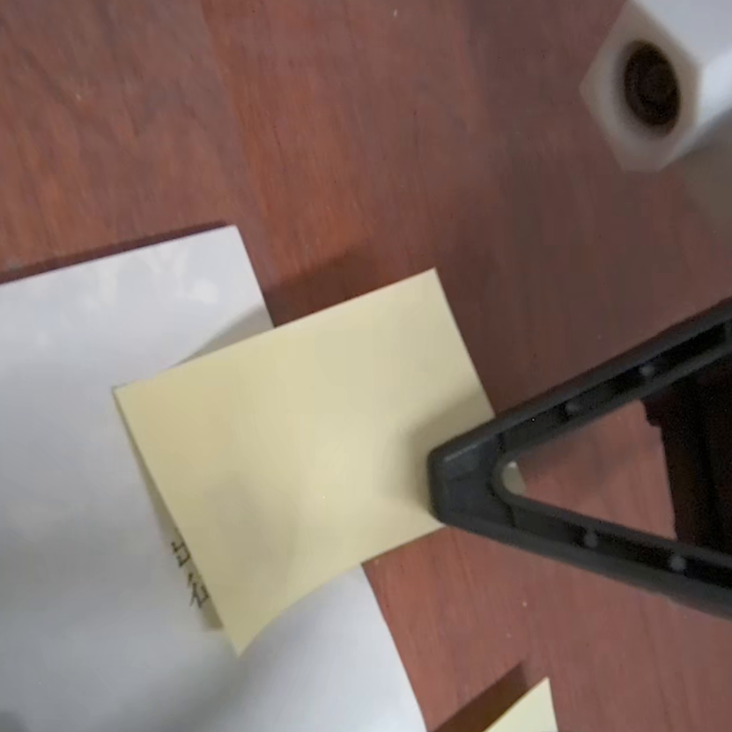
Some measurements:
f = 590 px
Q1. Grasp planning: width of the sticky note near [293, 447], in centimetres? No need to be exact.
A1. About 5 centimetres across.

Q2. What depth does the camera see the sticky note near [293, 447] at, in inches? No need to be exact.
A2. The camera is 5 inches from the sticky note near [293, 447].

